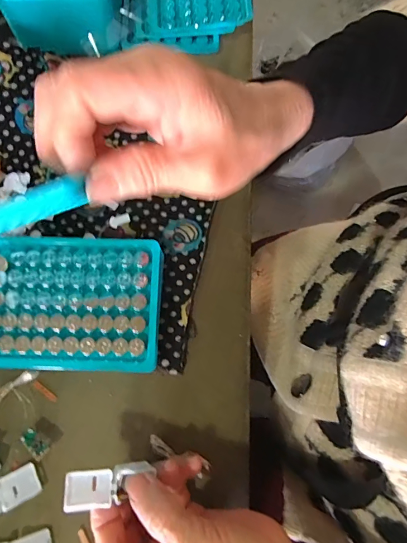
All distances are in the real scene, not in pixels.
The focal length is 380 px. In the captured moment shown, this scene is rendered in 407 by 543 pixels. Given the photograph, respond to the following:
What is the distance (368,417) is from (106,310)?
0.582 feet

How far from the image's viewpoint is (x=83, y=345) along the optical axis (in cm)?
26.5

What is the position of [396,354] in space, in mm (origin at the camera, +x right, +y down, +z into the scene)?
(107, 46, 224)

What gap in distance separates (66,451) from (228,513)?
12.3cm

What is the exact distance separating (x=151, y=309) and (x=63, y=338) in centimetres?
6.6

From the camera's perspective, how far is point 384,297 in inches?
10.19

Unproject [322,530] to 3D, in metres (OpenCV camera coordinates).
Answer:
(0.091, 0.201, 0.318)

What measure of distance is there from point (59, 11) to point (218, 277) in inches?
10.44

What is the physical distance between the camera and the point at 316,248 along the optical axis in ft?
1.42

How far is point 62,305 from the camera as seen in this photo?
0.27 meters

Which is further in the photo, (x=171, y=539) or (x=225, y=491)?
(x=225, y=491)

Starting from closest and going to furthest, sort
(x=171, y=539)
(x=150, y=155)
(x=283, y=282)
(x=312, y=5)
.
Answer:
(x=150, y=155), (x=171, y=539), (x=283, y=282), (x=312, y=5)

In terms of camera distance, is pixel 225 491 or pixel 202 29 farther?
pixel 202 29

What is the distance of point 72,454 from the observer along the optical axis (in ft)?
0.93

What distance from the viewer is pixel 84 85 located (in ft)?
0.46

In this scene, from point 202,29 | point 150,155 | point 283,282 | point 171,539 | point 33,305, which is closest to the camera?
point 150,155

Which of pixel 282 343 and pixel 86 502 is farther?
pixel 282 343

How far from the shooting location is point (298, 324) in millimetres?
343

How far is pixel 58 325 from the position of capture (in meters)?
0.27

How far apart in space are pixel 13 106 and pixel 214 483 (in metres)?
0.34

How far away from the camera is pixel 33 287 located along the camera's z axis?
0.27 m

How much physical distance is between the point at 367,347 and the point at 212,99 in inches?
6.84

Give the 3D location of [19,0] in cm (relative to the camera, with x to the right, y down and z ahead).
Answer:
(-15.3, -22.6, 29.2)
